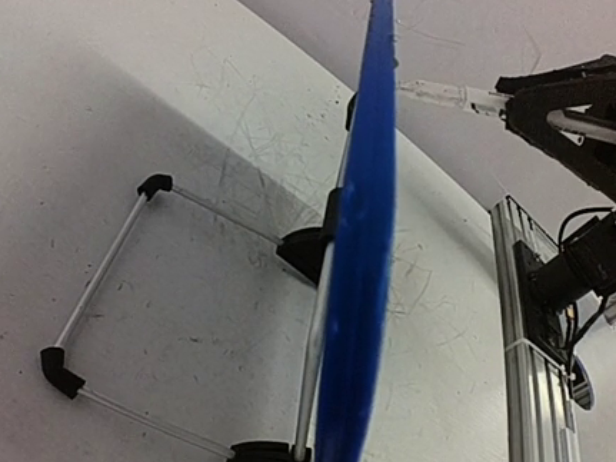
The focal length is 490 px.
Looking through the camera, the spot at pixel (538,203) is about 695 millimetres away.
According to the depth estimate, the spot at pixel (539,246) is 670 millimetres from the camera.
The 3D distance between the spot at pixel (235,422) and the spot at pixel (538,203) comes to 618 millimetres.
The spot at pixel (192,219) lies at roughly 317 millimetres from the camera.
